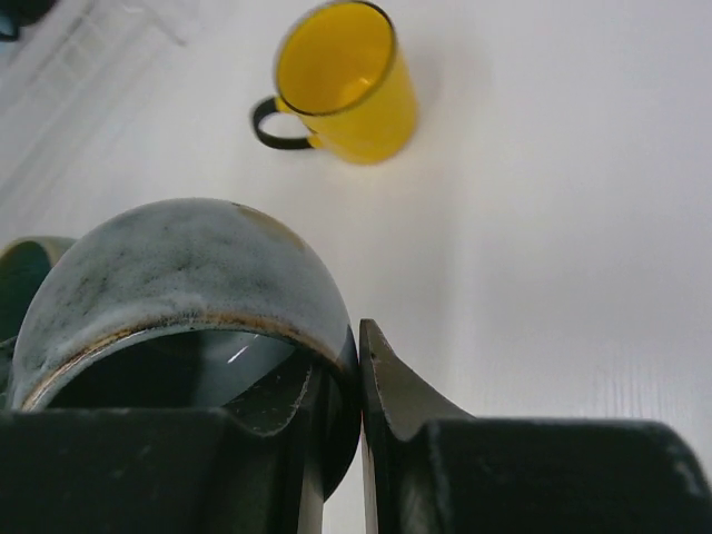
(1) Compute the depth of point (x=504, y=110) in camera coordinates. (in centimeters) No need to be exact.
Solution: 33
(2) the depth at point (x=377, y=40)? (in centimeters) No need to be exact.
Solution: 31
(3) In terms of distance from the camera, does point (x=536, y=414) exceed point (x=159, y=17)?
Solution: No
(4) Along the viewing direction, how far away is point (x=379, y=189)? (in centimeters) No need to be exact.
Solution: 35
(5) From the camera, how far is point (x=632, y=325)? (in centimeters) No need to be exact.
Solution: 27
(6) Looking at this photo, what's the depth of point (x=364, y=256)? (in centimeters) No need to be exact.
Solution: 34
